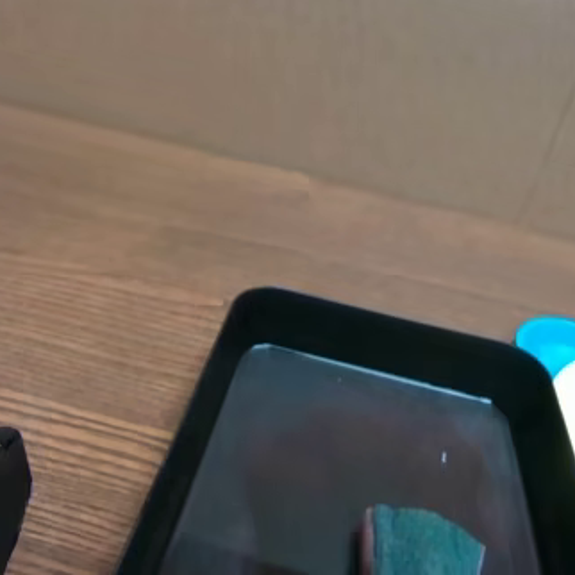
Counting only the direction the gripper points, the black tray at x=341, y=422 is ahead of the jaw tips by 18.1 centimeters.
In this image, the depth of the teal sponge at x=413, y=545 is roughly 23.9 centimeters.
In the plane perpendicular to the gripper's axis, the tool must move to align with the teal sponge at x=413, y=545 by 4.3 centimeters to the right and 14.1 centimeters down.
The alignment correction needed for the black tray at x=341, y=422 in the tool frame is 1.7 centimeters to the right and 15.5 centimeters down.
